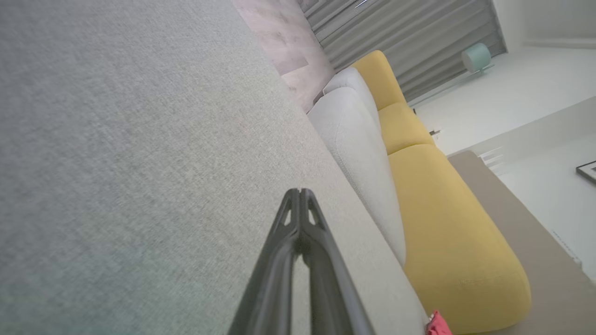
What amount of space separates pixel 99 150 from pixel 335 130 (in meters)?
0.659

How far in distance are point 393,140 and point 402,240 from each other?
1141 millimetres

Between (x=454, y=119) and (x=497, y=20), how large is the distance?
169.6cm

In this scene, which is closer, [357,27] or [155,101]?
[155,101]

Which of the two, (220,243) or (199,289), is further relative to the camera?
(220,243)

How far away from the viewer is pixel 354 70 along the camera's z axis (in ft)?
7.286

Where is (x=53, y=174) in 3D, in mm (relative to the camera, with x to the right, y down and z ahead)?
(-108, -1, 95)

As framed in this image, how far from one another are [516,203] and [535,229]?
0.641 ft

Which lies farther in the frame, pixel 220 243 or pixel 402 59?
pixel 402 59

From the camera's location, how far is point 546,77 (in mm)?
1815

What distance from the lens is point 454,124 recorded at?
2074 mm

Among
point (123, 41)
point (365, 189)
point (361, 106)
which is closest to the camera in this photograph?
point (123, 41)

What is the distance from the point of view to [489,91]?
2185mm

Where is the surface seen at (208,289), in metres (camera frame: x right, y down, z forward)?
(-0.052, 0.066, 0.132)

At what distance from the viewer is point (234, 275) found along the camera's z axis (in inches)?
5.85

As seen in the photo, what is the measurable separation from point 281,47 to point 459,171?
1551mm

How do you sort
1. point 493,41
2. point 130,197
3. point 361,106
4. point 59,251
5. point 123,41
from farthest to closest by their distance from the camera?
point 493,41 > point 361,106 > point 123,41 > point 130,197 > point 59,251

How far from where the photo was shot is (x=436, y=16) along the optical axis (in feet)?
9.084

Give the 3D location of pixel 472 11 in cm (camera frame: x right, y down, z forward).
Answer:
(214.8, -204.4, 265.9)

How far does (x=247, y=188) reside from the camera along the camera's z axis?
18.6cm

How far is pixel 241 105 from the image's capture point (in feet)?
0.737

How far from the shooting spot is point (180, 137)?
154 mm

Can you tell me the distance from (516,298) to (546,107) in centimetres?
165.3
